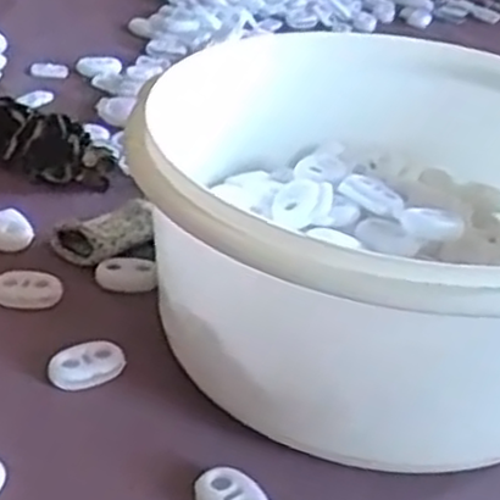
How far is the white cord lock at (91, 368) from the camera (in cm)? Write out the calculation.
Edge pixels: (47, 376), (124, 353)
Real size ~ 2.4 cm
Size in pixels = sqrt((124 - 47)**2 + (376 - 353)**2) = 80 px
Focal length ~ 870 px
Distance from the camera = focal length * real size / size in pixels = 870 * 2.4 / 80 = 26.1 cm
